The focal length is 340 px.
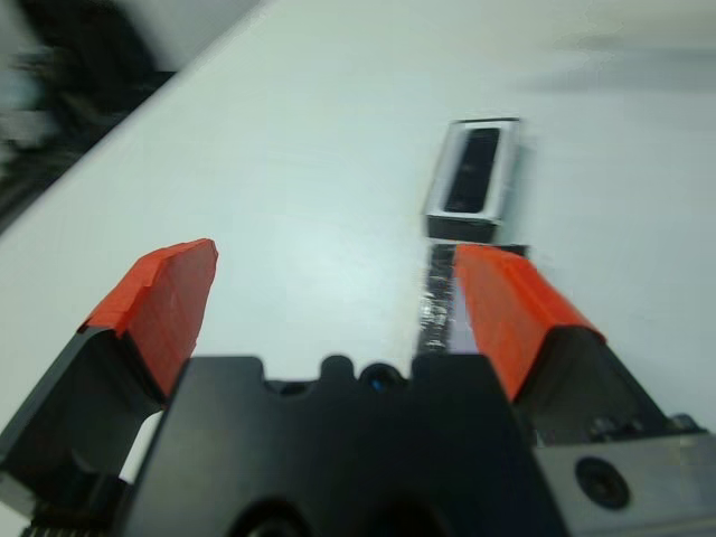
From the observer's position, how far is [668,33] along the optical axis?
0.302m

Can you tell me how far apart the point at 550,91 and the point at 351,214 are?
0.216 meters

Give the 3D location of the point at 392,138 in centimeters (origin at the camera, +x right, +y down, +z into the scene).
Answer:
(5.6, -14.5, 33.9)

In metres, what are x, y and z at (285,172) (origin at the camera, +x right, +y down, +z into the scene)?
(-0.055, -0.118, 0.364)

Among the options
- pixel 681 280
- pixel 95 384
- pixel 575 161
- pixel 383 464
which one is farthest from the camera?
pixel 575 161

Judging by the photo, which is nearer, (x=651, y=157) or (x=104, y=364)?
(x=104, y=364)

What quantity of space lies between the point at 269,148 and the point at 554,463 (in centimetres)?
41.8

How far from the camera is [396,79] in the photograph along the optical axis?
40.4 cm

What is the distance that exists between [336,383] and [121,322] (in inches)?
2.02

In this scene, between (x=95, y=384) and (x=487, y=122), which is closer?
(x=95, y=384)

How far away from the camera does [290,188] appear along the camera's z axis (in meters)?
0.345

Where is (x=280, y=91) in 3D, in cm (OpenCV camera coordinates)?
(-8.2, -27.7, 48.9)

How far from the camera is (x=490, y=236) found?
225 mm

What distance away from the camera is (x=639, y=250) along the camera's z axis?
198mm

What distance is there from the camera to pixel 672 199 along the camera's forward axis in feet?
0.685

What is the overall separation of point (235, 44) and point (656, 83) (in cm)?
70.7

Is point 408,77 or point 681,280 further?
point 408,77

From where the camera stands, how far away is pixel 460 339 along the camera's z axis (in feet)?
0.657

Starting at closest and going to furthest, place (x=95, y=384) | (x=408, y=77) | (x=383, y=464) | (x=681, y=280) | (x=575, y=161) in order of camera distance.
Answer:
(x=383, y=464) < (x=95, y=384) < (x=681, y=280) < (x=575, y=161) < (x=408, y=77)

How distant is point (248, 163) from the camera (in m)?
0.398

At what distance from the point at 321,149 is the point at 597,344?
345 millimetres

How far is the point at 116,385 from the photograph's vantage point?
76 millimetres

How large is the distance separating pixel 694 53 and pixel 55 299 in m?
0.663
